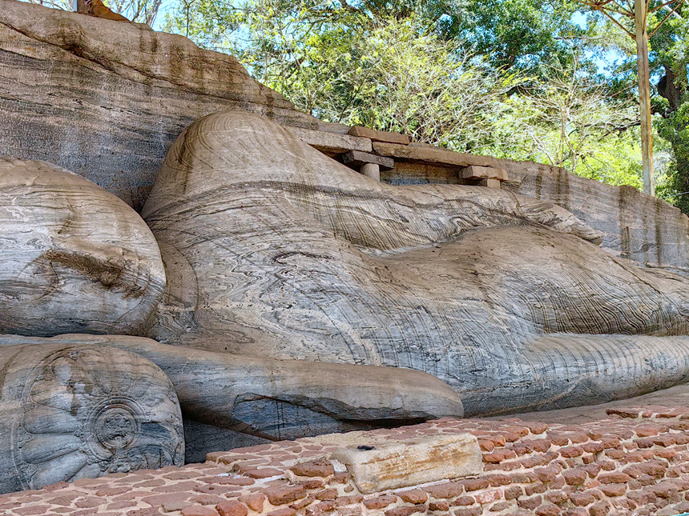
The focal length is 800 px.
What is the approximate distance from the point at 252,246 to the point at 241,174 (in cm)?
53

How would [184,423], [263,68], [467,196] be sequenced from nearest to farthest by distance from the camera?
[184,423] < [467,196] < [263,68]

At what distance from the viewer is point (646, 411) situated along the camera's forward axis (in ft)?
14.0

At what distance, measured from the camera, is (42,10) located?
5340 mm

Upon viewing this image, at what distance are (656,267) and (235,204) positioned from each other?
3989 millimetres

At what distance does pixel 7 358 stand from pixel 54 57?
2750mm

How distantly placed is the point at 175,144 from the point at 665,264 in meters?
5.78

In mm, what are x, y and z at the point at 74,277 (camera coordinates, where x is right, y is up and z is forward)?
(-1292, -91, 3839)

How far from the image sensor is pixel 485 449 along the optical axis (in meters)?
3.31

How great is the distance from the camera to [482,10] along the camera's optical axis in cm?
1991

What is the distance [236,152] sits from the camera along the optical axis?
199 inches

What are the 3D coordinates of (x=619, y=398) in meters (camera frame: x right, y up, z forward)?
(1.89, -0.97, 5.42)

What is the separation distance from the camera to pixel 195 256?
4.63m

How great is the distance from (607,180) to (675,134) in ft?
8.85

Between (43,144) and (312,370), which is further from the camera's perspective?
(43,144)

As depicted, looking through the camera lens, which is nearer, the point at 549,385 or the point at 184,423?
the point at 184,423

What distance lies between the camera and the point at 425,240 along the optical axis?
5837mm

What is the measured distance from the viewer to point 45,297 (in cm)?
377

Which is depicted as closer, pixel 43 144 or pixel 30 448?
pixel 30 448

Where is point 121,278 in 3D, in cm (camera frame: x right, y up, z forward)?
(-110, -10, 394)

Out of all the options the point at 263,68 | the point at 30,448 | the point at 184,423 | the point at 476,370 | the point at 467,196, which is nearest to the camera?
the point at 30,448

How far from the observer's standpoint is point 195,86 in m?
5.91

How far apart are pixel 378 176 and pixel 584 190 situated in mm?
2784
